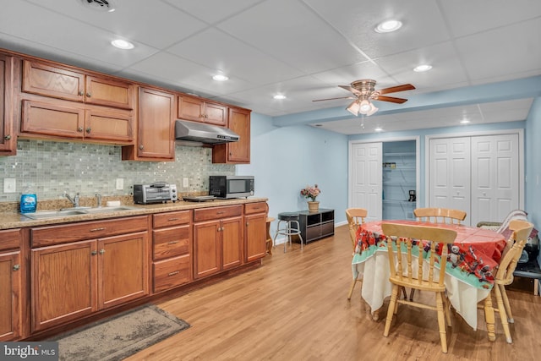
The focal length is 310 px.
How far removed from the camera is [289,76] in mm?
3316

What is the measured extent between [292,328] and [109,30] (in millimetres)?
2709

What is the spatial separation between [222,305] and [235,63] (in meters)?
2.33

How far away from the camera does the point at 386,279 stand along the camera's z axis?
270 centimetres

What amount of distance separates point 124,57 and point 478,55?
3110 millimetres

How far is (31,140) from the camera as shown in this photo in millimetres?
2832

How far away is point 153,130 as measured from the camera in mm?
3422

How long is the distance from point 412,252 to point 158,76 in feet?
9.89

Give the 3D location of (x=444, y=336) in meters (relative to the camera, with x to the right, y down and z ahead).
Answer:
(1.26, 1.14, 2.25)

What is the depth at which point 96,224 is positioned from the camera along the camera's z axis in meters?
2.62

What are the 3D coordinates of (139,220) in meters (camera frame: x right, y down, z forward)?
(-1.24, 0.38, 2.93)

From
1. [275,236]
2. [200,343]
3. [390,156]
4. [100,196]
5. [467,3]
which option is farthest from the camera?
[390,156]

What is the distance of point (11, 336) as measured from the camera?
7.19 feet

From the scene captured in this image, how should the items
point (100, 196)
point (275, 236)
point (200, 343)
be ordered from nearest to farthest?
point (200, 343) → point (100, 196) → point (275, 236)

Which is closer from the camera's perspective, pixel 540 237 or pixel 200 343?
pixel 200 343

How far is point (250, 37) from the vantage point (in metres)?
2.39

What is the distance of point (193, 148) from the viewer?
168 inches

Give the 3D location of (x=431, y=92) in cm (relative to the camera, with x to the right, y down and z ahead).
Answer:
(202, -110, 388)

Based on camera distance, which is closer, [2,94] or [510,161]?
[2,94]

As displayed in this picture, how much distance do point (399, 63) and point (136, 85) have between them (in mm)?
2641

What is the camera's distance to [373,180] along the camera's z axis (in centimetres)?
772

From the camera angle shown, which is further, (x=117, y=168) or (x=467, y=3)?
(x=117, y=168)

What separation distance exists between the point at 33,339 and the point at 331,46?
324 cm
